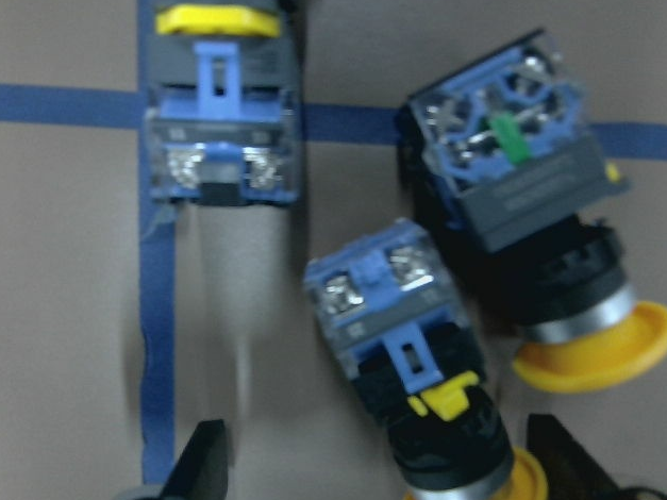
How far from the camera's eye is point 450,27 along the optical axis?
0.131 meters

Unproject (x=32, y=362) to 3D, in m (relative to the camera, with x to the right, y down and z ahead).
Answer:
(-0.088, 0.033, 0.143)

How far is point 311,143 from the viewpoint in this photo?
135 mm

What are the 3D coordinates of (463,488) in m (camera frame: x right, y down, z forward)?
(0.030, 0.054, 0.112)

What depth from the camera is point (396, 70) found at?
0.436 ft

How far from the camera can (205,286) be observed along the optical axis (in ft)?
0.462

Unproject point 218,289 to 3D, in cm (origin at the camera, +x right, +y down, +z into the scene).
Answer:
(-3.3, 1.1, 14.1)

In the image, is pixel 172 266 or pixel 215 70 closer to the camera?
pixel 215 70

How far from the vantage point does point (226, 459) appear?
0.145 metres

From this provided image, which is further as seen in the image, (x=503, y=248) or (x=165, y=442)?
(x=165, y=442)

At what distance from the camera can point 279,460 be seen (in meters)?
0.148

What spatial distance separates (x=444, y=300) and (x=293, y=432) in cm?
6.9

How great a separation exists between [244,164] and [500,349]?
9.3cm

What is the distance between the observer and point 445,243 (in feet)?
0.451

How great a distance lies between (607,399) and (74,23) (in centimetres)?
18.4

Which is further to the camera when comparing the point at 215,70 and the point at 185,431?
the point at 185,431

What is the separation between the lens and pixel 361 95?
13.4cm

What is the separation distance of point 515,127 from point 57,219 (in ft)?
0.399

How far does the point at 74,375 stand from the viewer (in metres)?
0.144

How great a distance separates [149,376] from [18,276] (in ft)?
0.152

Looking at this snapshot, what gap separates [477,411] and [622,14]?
111 millimetres
